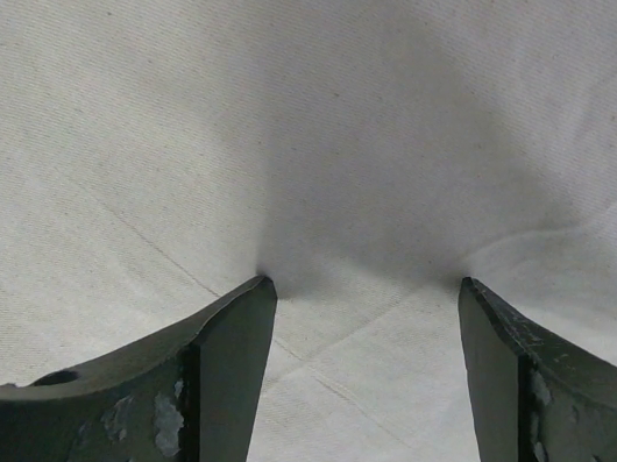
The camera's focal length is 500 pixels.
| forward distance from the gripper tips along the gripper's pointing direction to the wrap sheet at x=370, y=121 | 0.016 m |
